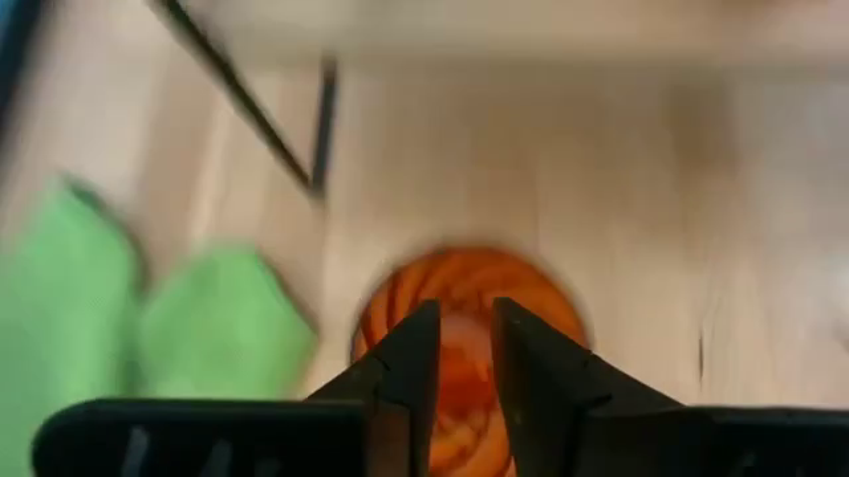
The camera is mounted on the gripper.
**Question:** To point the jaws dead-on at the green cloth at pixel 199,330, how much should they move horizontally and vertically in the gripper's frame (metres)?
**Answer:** Left by 0.154 meters / down by 0.088 meters.

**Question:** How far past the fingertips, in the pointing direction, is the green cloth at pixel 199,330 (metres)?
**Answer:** 0.136 meters.

